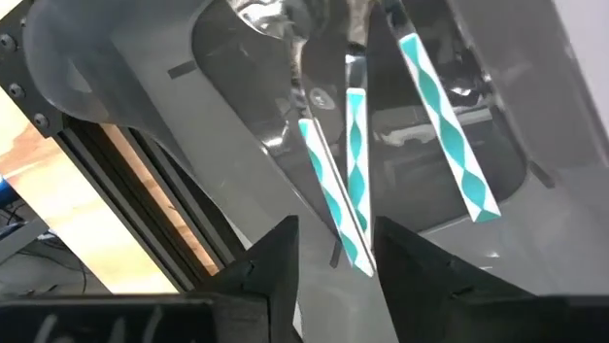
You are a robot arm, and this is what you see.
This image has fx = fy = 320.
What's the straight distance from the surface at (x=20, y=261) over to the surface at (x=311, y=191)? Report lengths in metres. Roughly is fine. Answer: around 2.07 m
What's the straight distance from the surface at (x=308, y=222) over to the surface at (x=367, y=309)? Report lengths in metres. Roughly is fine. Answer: around 0.09 m
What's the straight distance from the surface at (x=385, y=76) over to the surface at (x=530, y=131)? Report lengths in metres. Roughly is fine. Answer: around 0.08 m
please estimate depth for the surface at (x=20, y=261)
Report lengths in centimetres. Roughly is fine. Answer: around 161 cm
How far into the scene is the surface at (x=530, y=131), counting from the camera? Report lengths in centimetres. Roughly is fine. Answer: around 15 cm
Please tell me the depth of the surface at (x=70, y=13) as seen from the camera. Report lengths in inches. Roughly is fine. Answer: around 6 in
